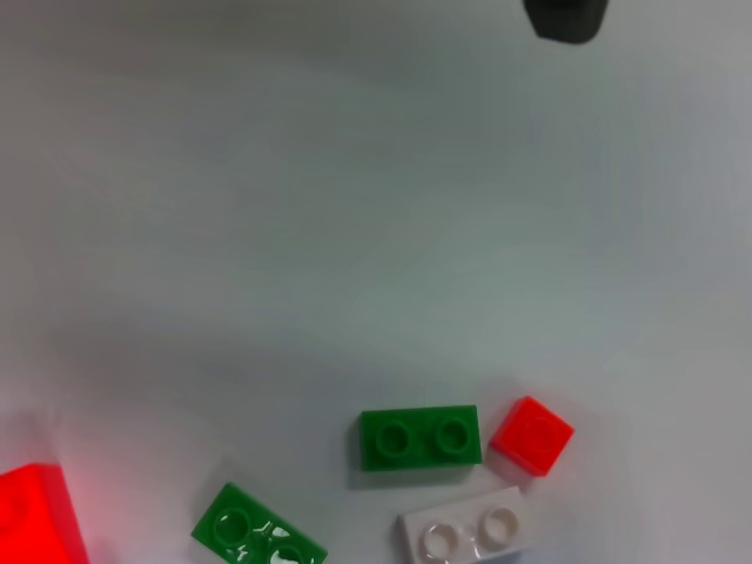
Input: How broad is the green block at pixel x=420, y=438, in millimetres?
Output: ~16 millimetres
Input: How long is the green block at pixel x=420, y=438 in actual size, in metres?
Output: ~0.031 metres
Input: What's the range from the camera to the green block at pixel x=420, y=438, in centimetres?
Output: ~18.7 centimetres
